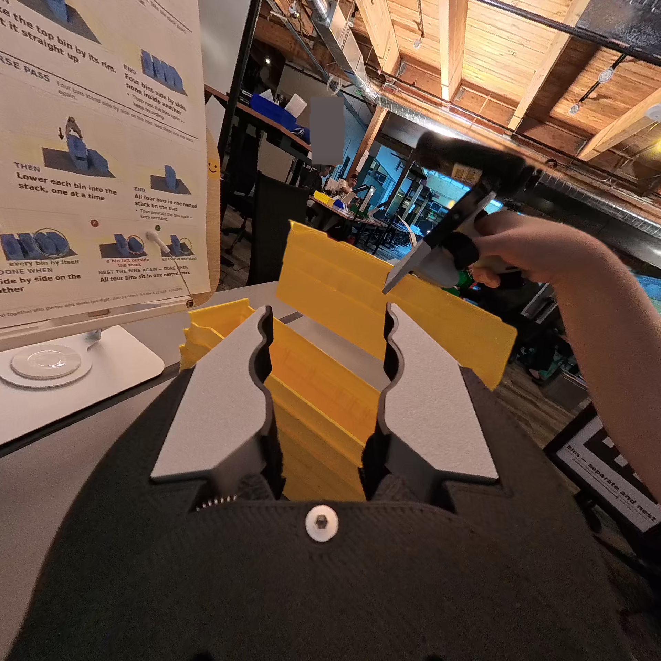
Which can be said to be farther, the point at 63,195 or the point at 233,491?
the point at 63,195

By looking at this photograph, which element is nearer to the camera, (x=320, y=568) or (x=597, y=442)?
(x=320, y=568)

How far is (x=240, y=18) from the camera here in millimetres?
4207

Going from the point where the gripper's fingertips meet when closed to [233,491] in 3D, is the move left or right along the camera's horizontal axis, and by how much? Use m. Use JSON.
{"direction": "left", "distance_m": 0.023}

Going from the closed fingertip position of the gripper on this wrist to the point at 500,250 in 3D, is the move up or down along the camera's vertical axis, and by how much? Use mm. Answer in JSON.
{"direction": "up", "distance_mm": 66}

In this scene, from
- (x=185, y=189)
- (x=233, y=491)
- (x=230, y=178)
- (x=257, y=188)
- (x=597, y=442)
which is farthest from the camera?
(x=230, y=178)

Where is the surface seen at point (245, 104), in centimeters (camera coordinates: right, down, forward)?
(-63.9, -171.2, 209.7)

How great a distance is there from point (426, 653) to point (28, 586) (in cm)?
33.5

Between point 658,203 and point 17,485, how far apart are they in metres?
7.110

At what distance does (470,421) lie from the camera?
0.073 meters

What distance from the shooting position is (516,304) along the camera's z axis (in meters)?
1.982

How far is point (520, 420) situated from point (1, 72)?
3.472 metres

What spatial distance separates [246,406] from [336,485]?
275 millimetres

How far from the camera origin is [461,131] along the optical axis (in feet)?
16.027

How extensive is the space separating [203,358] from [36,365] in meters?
0.397

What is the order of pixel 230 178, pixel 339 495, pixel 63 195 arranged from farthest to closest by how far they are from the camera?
pixel 230 178 → pixel 339 495 → pixel 63 195

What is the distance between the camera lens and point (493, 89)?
4662 millimetres

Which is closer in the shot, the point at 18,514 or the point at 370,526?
the point at 370,526

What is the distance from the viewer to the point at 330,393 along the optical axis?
0.390m

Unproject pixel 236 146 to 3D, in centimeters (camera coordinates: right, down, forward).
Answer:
(-75.5, -147.6, 222.4)

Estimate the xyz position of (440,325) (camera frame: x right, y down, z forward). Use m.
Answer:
(0.115, -0.005, 0.292)

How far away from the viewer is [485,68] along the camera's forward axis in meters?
4.273

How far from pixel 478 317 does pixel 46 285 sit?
1.294 ft

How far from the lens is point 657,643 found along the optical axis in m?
1.362

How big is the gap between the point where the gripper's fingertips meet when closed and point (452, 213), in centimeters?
19.6

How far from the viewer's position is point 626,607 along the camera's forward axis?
145.9 cm

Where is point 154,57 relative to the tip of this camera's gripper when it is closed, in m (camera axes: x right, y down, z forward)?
(-0.174, -0.257, 0.123)
